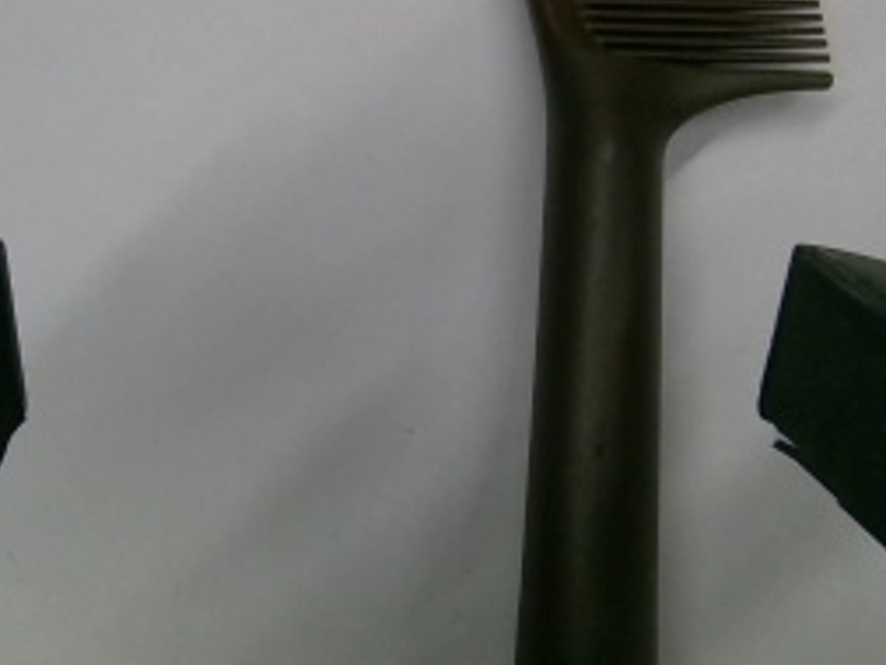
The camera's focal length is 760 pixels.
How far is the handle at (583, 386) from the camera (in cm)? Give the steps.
Physical size ~ 1.8 cm
Endpoints: (536, 384), (655, 390)
Size in the image = sqrt((655 - 536)**2 + (390 - 384)**2) = 119 px
Depth = focal length * physical size / size in the image = 760 * 1.8 / 119 = 11.5 cm
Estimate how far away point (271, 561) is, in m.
0.132
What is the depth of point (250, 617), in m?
0.131
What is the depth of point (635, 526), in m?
0.113
